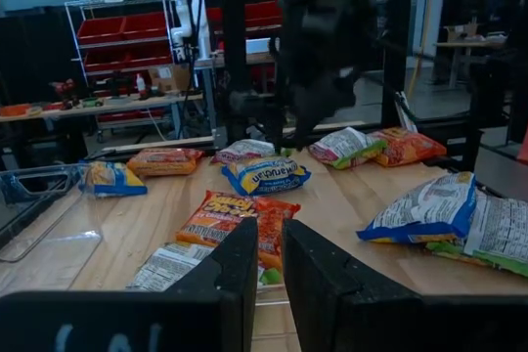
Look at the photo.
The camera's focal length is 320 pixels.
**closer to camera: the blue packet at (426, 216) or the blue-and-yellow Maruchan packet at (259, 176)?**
blue packet

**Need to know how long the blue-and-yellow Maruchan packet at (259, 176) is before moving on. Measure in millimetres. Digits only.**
130

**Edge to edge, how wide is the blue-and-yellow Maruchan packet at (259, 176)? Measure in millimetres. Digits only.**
62

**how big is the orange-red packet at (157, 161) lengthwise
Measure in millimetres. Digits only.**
143

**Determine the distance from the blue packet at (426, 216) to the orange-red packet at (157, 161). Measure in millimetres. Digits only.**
503

